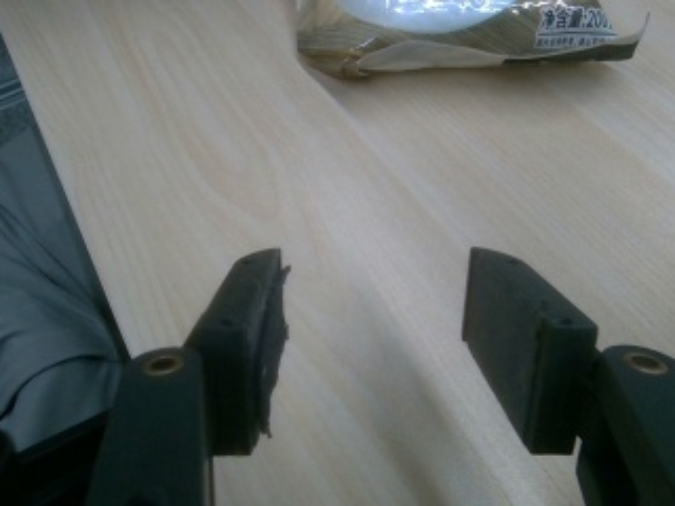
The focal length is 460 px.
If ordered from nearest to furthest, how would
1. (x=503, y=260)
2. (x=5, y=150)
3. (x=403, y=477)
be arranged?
1. (x=503, y=260)
2. (x=403, y=477)
3. (x=5, y=150)

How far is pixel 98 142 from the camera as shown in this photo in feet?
0.63

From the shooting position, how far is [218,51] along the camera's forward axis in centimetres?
21.4

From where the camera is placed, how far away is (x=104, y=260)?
16.3 centimetres

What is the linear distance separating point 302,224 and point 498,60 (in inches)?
4.17

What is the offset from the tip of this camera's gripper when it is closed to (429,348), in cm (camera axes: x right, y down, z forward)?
(2.1, 2.1, 3.0)

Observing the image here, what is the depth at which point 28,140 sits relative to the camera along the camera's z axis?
0.874 feet

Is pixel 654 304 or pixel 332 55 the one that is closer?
pixel 654 304

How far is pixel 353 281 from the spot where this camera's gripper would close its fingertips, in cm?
4.2

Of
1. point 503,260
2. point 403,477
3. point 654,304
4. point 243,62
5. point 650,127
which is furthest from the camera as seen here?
point 243,62

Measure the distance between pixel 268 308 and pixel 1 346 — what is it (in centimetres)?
16.1

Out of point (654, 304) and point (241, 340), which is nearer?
point (241, 340)

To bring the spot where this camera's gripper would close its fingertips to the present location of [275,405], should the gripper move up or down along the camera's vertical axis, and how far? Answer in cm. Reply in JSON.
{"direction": "down", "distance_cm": 3.7}

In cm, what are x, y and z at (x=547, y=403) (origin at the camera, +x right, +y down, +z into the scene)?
(3.3, 2.4, 7.3)

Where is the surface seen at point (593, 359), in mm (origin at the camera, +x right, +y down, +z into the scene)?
(39, 16, 70)

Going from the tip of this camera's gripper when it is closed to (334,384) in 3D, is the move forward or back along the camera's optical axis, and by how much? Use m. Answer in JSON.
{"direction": "forward", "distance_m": 0.026}

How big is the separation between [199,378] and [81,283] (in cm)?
19.0

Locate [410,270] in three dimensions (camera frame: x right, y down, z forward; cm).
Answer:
(2.4, 0.6, 15.5)

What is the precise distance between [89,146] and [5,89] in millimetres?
1233

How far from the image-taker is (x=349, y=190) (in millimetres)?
173

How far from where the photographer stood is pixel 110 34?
22.4 centimetres

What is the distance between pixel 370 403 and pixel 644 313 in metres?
0.09

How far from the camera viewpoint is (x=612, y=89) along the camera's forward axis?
0.19m

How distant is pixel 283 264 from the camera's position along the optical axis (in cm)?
15.9

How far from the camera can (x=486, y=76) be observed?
0.647ft

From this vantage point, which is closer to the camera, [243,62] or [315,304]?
[315,304]

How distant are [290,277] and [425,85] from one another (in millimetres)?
105
